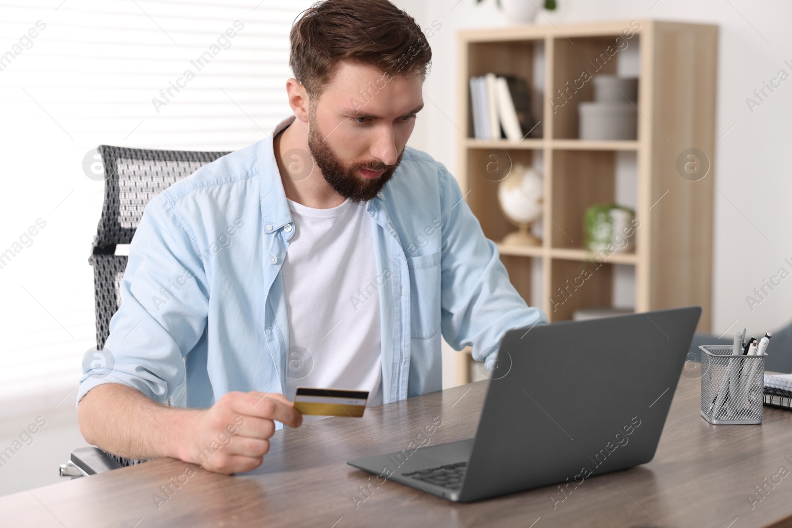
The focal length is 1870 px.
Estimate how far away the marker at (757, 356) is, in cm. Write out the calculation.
Opposite edges: (767, 333), (759, 405)
Physical span parallel to the image plane ≈ 11.8 cm
Span in pixels = sqrt((767 - 759)^2 + (405 - 333)^2) = 72 px
Distance from the camera = focal length * physical span / span in pixels = 1870 * 11.8 / 72 = 306.5 cm
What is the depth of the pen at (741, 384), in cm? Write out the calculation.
Opposite edges: (742, 353), (741, 423)
Physical span parallel to the image plane ≈ 11.2 cm
Span in pixels = sqrt((742 - 741)^2 + (423 - 353)^2) = 70 px
Distance from the camera = focal length * physical span / span in pixels = 1870 * 11.2 / 70 = 299.2 cm
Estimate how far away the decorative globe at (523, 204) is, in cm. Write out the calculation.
Opposite edges: (521, 164), (518, 245)
Physical span parallel to the image plane ≈ 23.5 cm
Span in pixels = sqrt((521 - 518)^2 + (245 - 164)^2) = 81 px
Distance from the camera = focal length * physical span / span in pixels = 1870 * 23.5 / 81 = 542.5 cm
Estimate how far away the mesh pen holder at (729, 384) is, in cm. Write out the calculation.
Opposite edges: (731, 345), (731, 424)
Physical span parallel to the image plane ≈ 12.8 cm
Span in pixels = 424 - 345 = 79 px
Distance from the camera = focal length * physical span / span in pixels = 1870 * 12.8 / 79 = 303.0 cm
